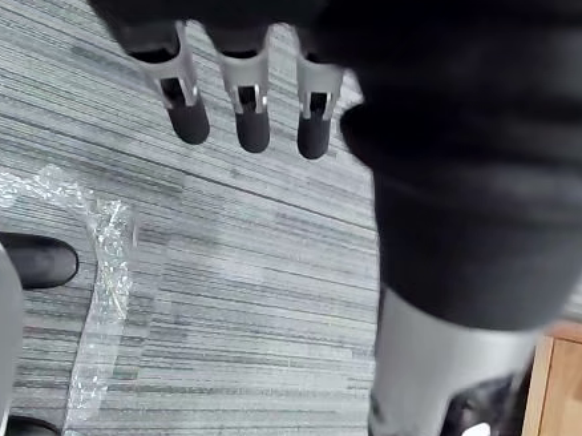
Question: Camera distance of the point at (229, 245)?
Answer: approximately 60.7cm

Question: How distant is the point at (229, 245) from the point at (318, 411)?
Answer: approximately 32.8cm

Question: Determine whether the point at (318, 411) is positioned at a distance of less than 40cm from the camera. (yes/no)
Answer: no

